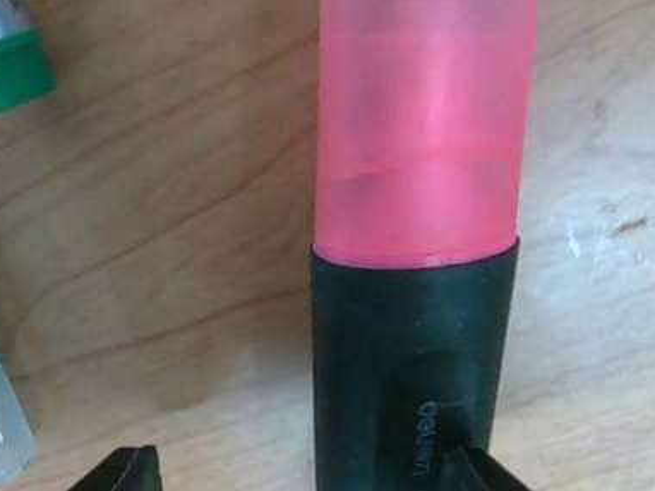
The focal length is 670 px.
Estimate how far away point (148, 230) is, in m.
0.099
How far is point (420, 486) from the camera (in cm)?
9.2
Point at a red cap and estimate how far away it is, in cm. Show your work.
Pixel: (424, 54)
Edges: (319, 119), (523, 124)
Size in pixels = √((523 − 319)² + (124 − 119)²) = 204 px
Physical size ≈ 2.4 cm
Depth = focal length × physical size / size in pixels = 670 × 2.4 / 204 = 7.9 cm
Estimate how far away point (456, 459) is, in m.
0.086
